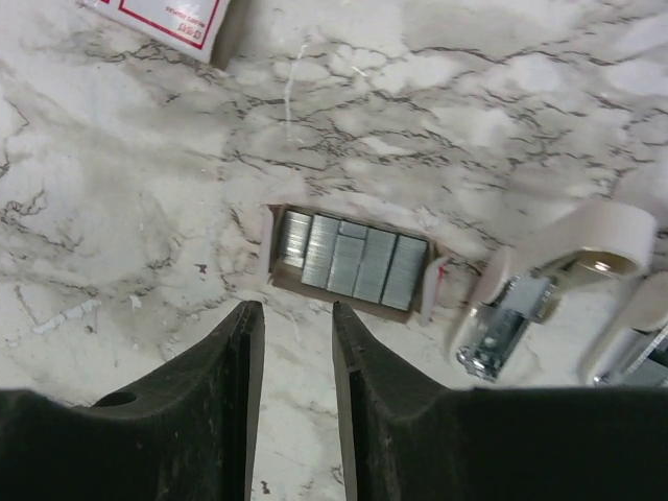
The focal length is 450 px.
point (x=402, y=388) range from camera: 8 cm
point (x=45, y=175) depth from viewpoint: 23 cm
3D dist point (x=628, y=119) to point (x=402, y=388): 17 cm
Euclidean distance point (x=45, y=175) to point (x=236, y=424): 20 cm
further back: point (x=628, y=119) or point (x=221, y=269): point (x=221, y=269)
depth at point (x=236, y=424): 10 cm
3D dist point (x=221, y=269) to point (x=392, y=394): 17 cm
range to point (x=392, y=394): 7 cm
